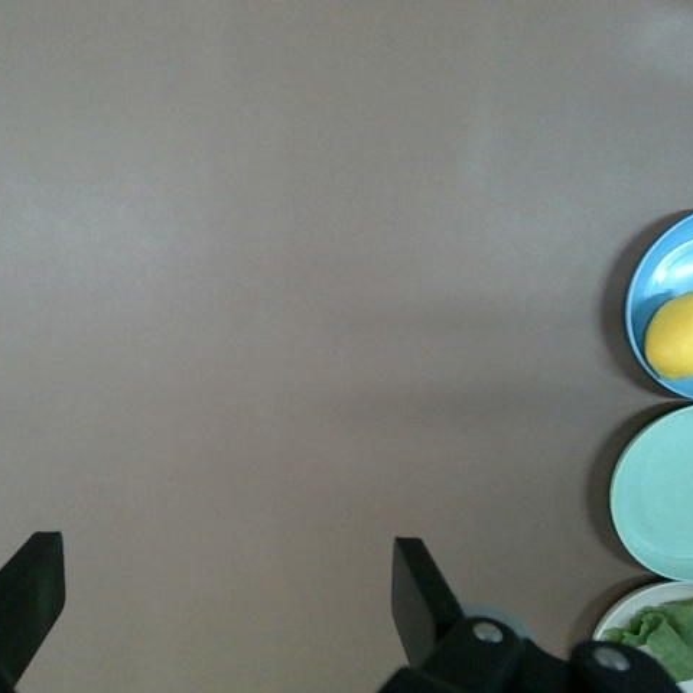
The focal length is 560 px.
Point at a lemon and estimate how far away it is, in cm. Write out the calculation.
Position in the image: (683, 335)
Edges: (682, 295), (682, 378)
Span in pixels = 378 - 295 = 83 px
True span ≈ 8.1 cm
Depth = focal length × true span / span in pixels = 560 × 8.1 / 83 = 54.7 cm
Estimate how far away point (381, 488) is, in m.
0.612
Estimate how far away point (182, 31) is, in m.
0.548
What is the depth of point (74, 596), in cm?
63.7
